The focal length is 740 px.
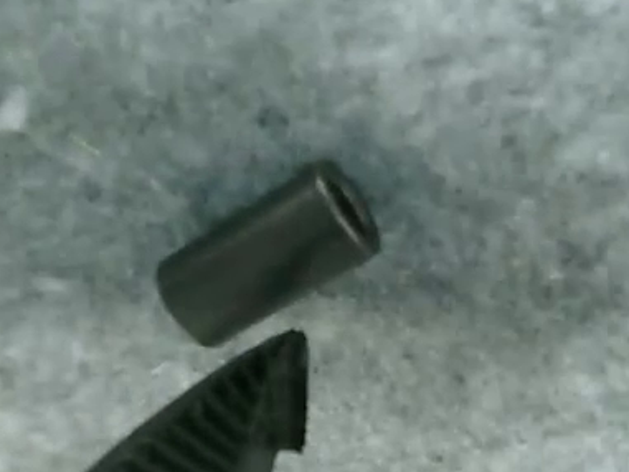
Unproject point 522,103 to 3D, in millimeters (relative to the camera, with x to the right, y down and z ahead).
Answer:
(34, -22, 119)

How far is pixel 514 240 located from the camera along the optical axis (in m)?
0.129

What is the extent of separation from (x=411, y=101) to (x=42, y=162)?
64 millimetres

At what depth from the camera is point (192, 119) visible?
12.5cm

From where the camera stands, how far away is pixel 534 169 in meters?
0.123

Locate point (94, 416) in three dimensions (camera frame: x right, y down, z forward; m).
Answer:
(-0.043, 0.036, 0.152)

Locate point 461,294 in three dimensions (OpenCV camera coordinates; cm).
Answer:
(2.7, 1.1, 13.4)

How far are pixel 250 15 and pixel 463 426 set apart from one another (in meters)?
0.088

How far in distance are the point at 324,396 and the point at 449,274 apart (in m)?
0.036

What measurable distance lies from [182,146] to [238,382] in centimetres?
4.2

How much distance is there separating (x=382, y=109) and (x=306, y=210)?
2.1 cm

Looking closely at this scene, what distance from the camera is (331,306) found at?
138mm

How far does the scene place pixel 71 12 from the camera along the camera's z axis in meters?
0.120

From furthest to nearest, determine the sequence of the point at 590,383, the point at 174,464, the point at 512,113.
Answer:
the point at 590,383
the point at 512,113
the point at 174,464

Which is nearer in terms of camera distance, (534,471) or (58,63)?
(58,63)

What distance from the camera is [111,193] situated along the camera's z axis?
0.434 feet

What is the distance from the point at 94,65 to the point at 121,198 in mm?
23

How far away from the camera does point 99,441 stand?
155 millimetres

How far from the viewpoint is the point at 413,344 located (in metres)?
0.140

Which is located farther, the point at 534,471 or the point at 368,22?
the point at 534,471

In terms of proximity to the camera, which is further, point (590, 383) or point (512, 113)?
point (590, 383)

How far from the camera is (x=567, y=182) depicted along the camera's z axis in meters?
0.124

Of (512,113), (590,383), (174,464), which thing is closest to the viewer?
(174,464)
